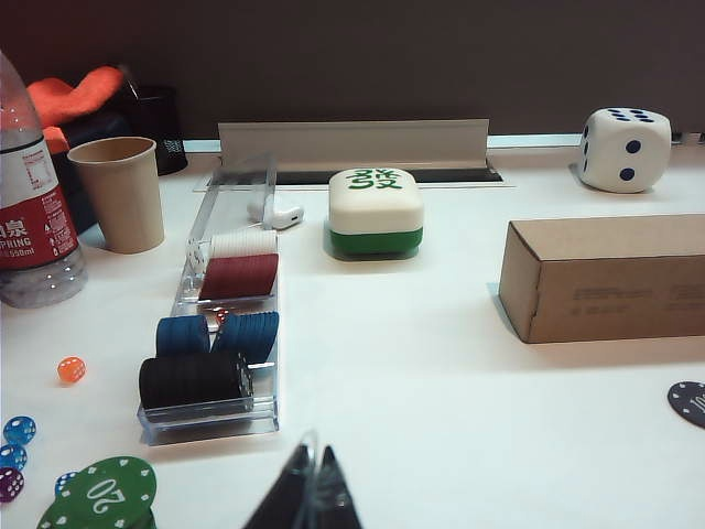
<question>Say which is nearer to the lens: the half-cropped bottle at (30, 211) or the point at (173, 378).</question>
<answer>The point at (173, 378)</answer>
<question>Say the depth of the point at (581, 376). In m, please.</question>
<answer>0.327 m</answer>
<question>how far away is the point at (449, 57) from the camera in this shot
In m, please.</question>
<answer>0.668 m</answer>
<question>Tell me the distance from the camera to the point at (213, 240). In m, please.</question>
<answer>0.412 m</answer>
